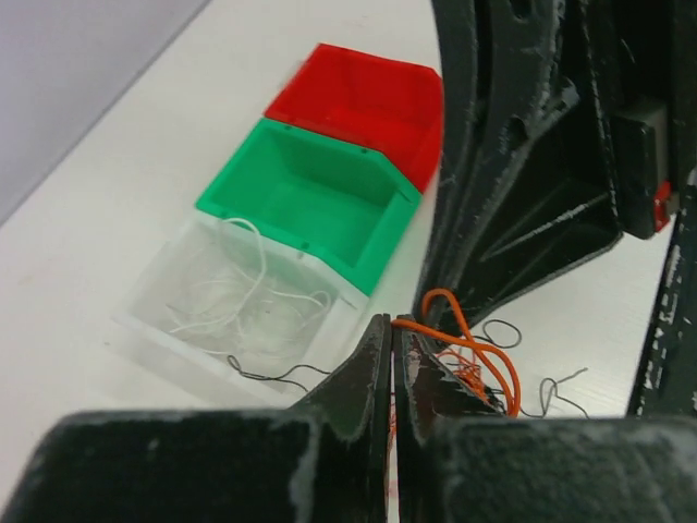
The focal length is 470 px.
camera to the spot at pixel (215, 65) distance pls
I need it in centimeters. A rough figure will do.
67 cm
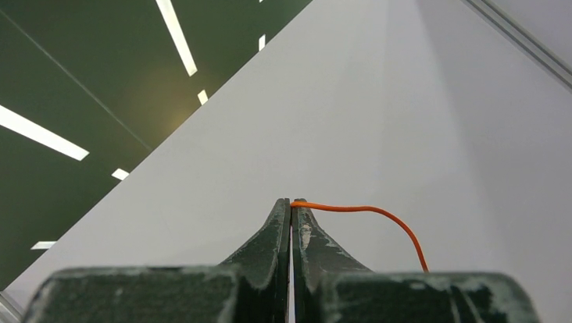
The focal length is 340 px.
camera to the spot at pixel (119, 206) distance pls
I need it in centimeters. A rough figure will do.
70 cm
